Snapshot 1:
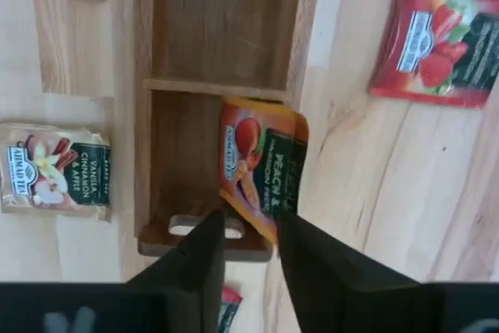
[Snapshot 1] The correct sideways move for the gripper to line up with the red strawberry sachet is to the right.
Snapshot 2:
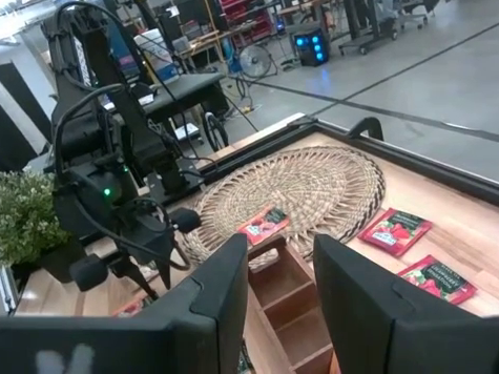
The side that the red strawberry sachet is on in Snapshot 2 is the right.
